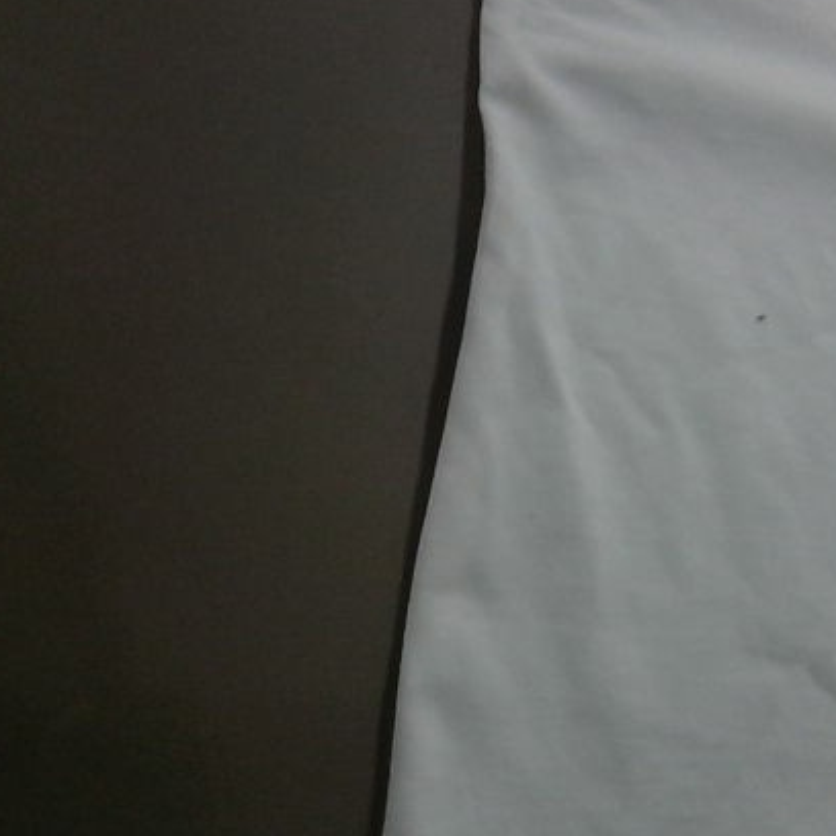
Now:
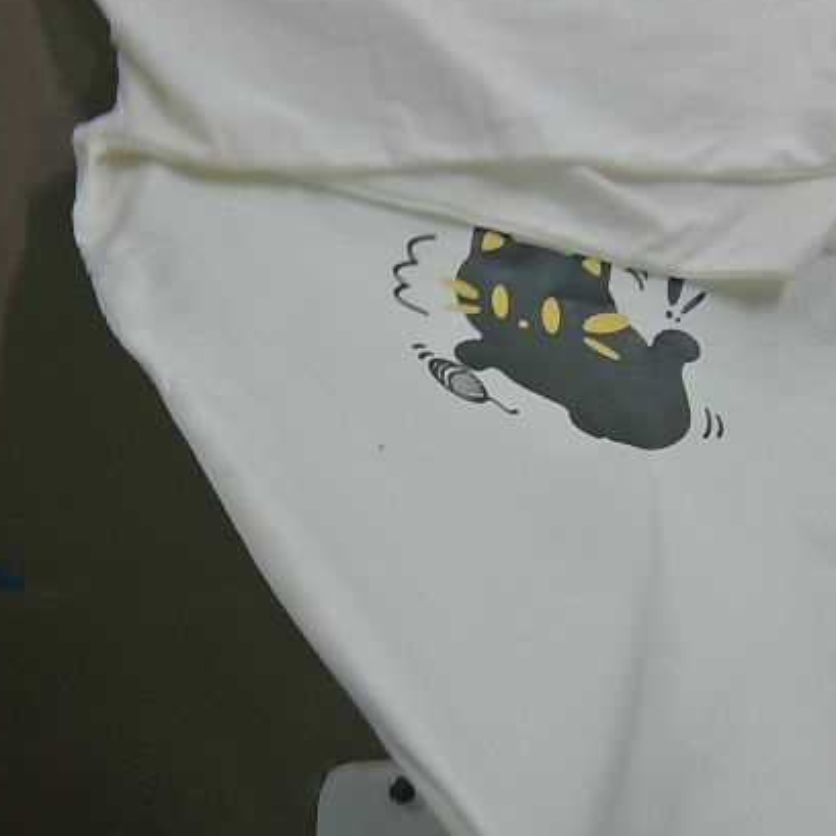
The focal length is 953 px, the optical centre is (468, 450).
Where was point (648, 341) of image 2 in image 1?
out of view
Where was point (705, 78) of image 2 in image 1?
out of view
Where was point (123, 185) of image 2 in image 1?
out of view
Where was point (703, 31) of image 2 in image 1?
out of view
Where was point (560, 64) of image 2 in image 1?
out of view
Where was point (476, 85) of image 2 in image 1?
out of view
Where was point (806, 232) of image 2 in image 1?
out of view
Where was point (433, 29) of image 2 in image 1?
out of view
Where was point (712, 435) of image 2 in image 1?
out of view
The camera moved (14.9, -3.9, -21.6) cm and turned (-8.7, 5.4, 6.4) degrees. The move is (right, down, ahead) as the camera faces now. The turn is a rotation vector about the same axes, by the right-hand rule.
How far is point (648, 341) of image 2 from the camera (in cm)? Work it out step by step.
Same point in image 1: out of view, so can't triangulate
Estimated depth ~ 46.3 cm
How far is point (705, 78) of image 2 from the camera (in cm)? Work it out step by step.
Same point in image 1: out of view, so can't triangulate
Estimated depth ~ 48.4 cm
